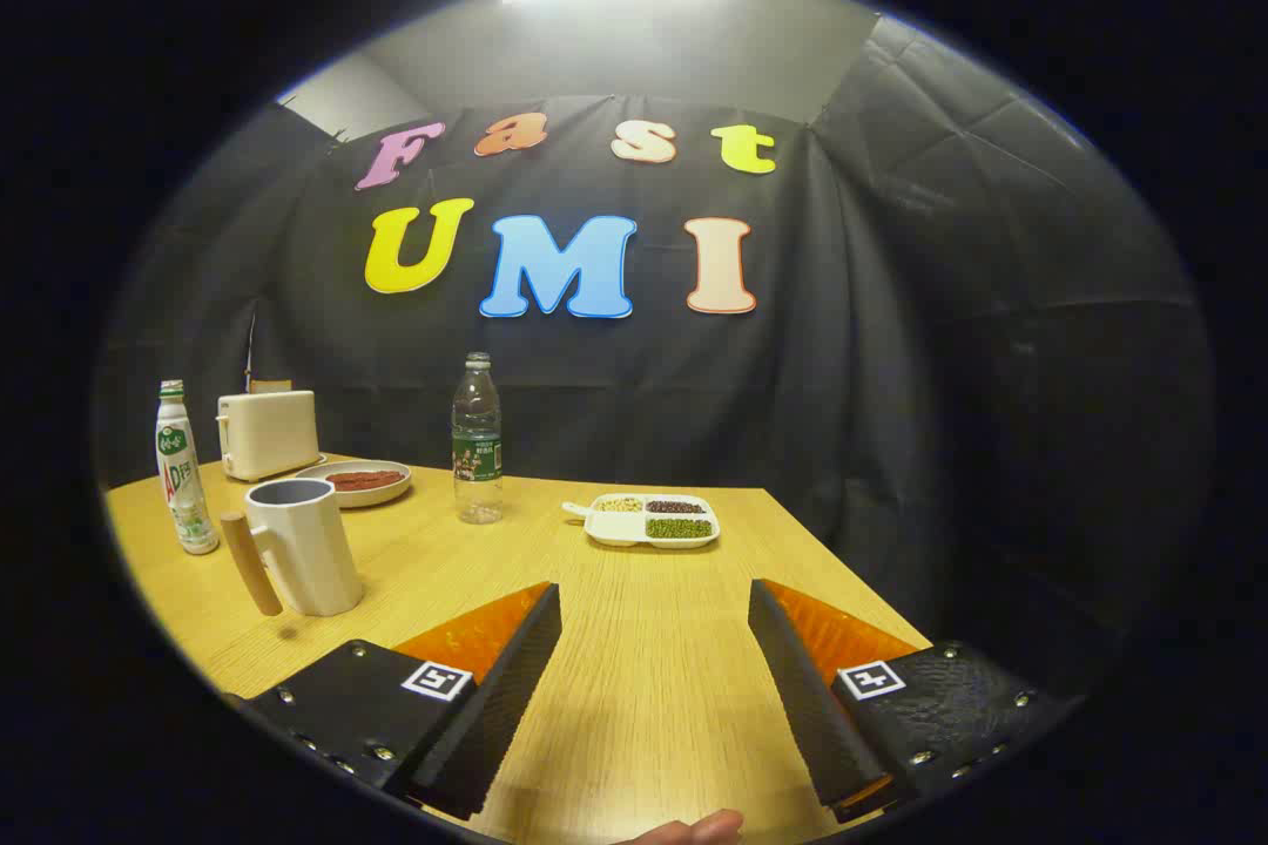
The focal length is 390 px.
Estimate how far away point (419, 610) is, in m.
0.212
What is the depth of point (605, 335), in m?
0.777
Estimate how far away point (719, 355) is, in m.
0.805
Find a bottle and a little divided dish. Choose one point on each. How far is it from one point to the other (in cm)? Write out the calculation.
Bottle: pixel (478, 406), depth ≈ 40.2 cm
Little divided dish: pixel (624, 524), depth ≈ 38.8 cm
Gap in the image plane ≈ 22.1 cm
Depth gap = 40.2 - 38.8 = 1.4 cm
Distance = sqrt(gap in the image plane^2 + depth gap^2) = sqrt(22.1^2 + 1.4^2) = 22.1 cm
